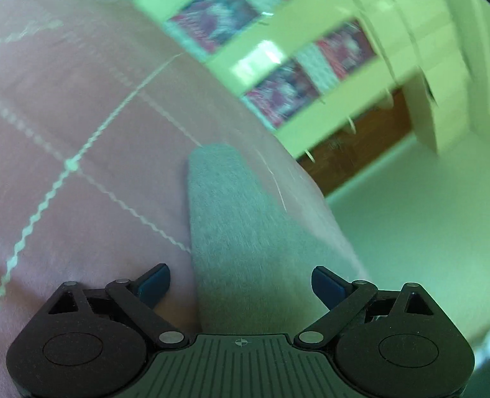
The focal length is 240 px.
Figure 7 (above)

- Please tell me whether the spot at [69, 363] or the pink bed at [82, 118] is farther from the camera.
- The pink bed at [82, 118].
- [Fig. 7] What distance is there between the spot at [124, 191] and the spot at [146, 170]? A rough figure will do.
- 0.03 m.
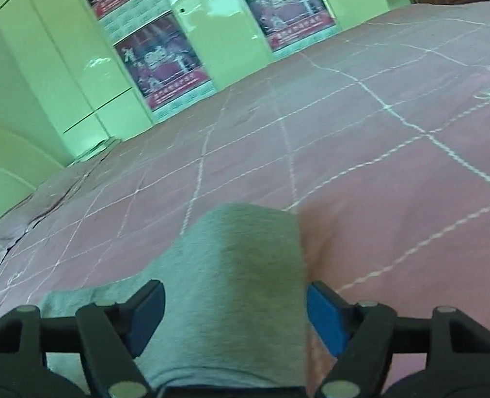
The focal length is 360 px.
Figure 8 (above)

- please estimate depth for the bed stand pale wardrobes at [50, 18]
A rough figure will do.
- 1.70 m.
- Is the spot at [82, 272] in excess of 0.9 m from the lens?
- Nope.
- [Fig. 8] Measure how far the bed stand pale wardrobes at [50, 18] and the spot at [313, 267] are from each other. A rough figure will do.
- 2.16 m.
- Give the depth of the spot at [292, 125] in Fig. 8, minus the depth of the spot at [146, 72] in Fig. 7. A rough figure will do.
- 0.28 m.
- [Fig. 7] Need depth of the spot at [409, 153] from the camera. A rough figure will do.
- 2.57 m.
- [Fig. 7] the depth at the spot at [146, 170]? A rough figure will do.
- 0.16 m.
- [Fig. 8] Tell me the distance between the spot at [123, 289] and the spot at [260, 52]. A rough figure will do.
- 1.76 m.
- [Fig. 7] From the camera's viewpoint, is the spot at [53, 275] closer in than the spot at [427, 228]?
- Yep.
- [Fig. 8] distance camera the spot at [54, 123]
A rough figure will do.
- 1.98 m.
